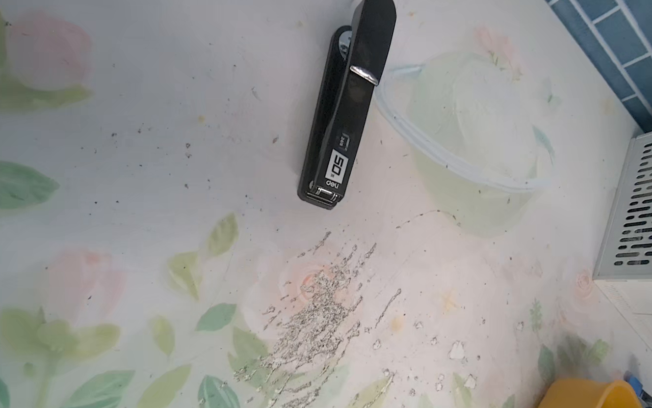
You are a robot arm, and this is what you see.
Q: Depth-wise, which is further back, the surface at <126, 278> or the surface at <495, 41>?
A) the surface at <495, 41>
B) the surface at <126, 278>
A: A
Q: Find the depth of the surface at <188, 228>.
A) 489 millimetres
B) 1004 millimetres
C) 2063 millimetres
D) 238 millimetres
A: D
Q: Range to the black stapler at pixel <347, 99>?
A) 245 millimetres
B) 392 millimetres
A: A
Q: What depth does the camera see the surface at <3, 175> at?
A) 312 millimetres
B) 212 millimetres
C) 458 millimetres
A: B
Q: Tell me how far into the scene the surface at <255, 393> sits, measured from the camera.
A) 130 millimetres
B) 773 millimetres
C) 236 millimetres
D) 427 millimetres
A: C
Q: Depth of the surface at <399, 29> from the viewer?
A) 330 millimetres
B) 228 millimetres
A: A
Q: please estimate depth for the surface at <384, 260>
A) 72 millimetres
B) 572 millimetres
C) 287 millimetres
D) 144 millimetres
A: C
